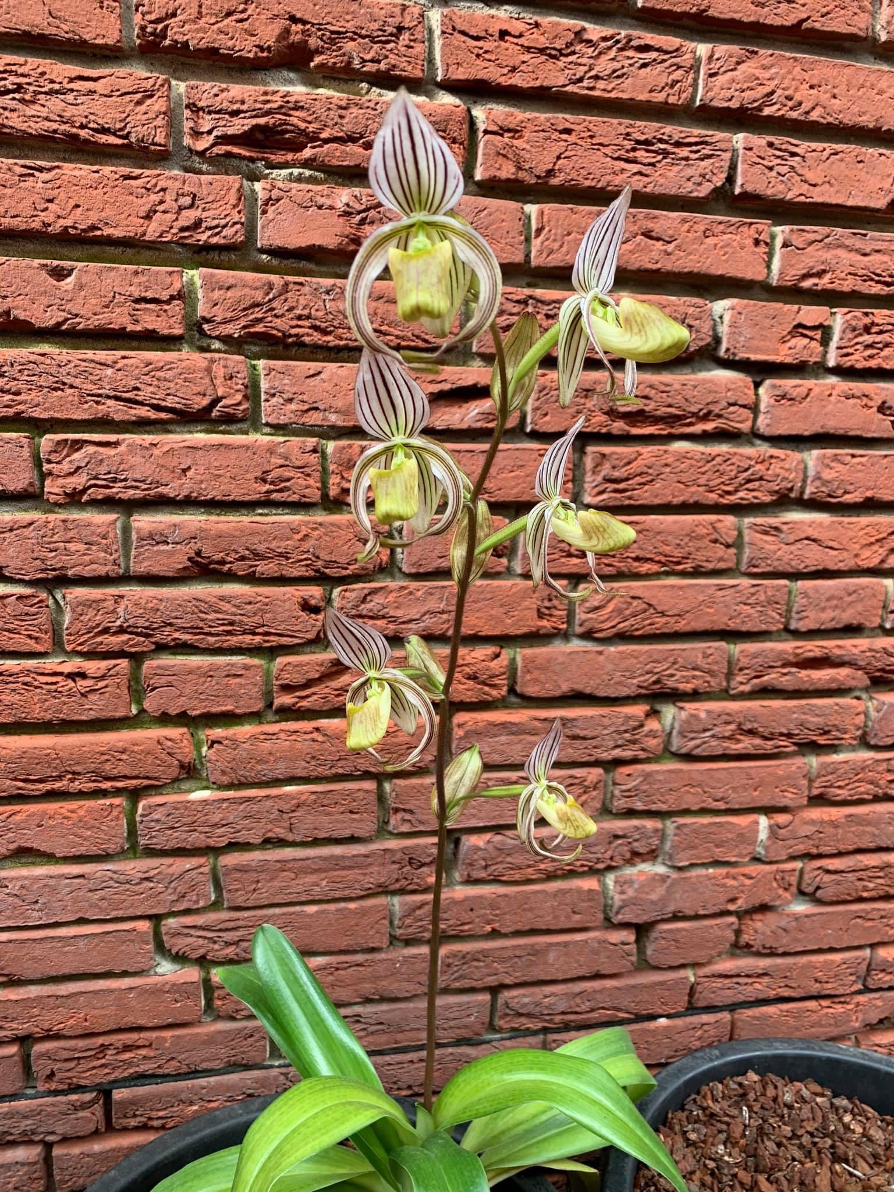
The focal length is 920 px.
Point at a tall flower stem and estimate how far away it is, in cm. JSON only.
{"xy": [447, 710], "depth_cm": 59.8}
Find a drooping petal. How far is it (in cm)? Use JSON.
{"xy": [365, 284], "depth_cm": 47.5}
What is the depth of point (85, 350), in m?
0.69
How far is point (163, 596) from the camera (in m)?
0.73
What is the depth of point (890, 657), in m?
0.87
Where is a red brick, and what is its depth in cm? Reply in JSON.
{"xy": [300, 126], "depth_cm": 68.9}
